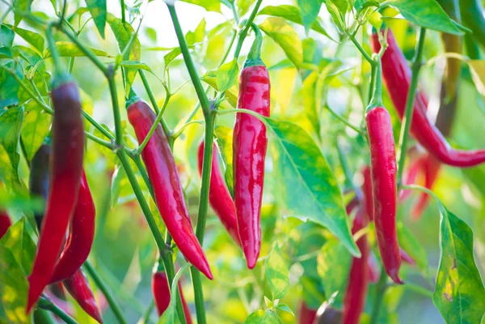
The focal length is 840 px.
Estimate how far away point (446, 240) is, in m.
0.496
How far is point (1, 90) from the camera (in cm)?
45.8
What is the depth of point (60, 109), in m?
0.359
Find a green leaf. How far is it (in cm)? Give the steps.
Pixel: (309, 181)
Opposite edges: (268, 118), (357, 256)
Size in the image = √((357 − 268)² + (256 − 118)²) = 164 px
Actual size ≈ 7.8 cm
Depth = focal length × actual size / size in the image = 840 × 7.8 / 164 = 40.0 cm
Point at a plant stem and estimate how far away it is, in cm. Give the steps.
Pixel: (411, 104)
Opposite edges: (399, 185), (423, 27)
Size in the image = √((423 − 399)² + (185 − 27)²) = 160 px
Actual size ≈ 10.0 cm
Depth = focal length × actual size / size in the image = 840 × 10.0 / 160 = 52.5 cm
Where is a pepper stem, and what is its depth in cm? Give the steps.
Pixel: (377, 84)
Opposite edges: (374, 107), (378, 54)
Size in the image = √((378 − 374)² + (107 − 54)²) = 53 px
Actual size ≈ 3.0 cm
Depth = focal length × actual size / size in the image = 840 × 3.0 / 53 = 47.5 cm
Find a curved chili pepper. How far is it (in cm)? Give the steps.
Pixel: (250, 152)
Opposite edges: (247, 266), (255, 29)
Size in the image = √((255 − 247)² + (266 − 29)²) = 237 px
Actual size ≈ 12.9 cm
Depth = focal length × actual size / size in the image = 840 × 12.9 / 237 = 45.7 cm
